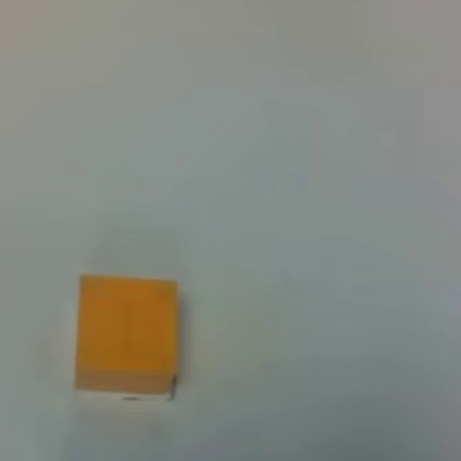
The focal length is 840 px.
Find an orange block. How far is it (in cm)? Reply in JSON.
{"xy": [126, 331], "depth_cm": 33.9}
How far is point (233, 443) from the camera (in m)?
0.372
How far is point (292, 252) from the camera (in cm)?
40.5
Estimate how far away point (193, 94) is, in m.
0.425
